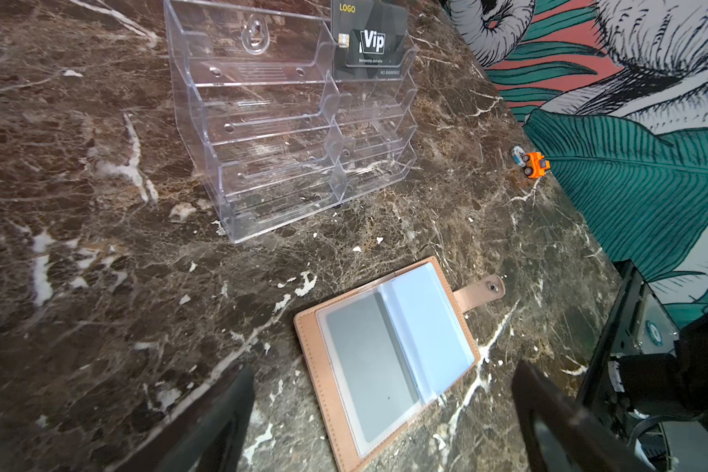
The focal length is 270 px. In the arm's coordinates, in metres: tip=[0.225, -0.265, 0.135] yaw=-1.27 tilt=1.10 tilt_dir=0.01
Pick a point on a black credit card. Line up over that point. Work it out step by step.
Black credit card: pixel (368, 22)
Spot straight below the gripper: (292, 388)
Gap right in the picture ≈ -0.006 m, ignoring height (the point only appears right of the landing spot because of the viewpoint)
Gap up in the picture ≈ 0.248 m
Picture right, in the arm's axes = (cos(yaw), sin(yaw)) = (cos(-1.27), sin(-1.27)) = (0.296, -0.955)
Picture up, in the arm's axes = (-sin(yaw), cos(yaw)) = (0.955, 0.296)
Move = gap right · picture right + gap up · picture up = -0.006 · (0.296, -0.955) + 0.248 · (0.955, 0.296) = (0.235, 0.079) m
Target = tip + move = (0.225, -0.265) + (0.235, 0.079) = (0.460, -0.186) m
Length of the move = √(0.235² + 0.079²) = 0.248 m
Already lined up (within 0.02 m)? 0.248 ≥ 0.02, so no
